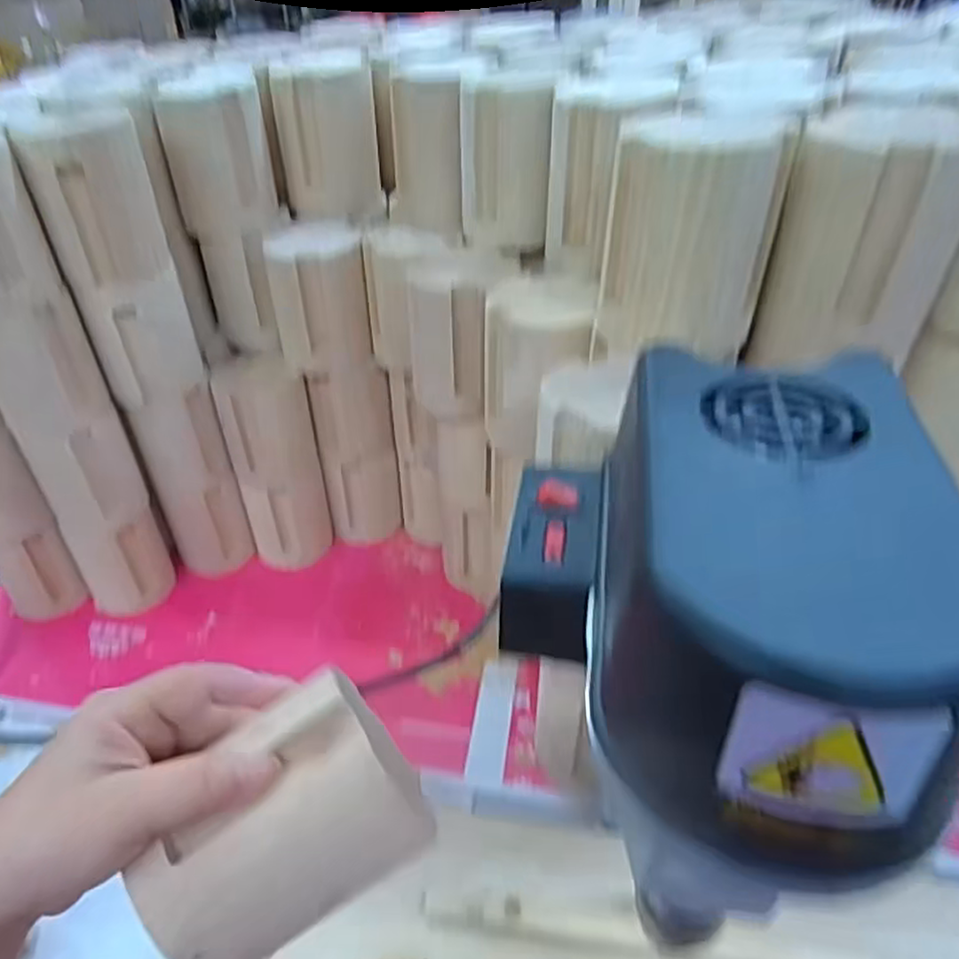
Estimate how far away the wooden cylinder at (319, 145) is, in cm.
59.0
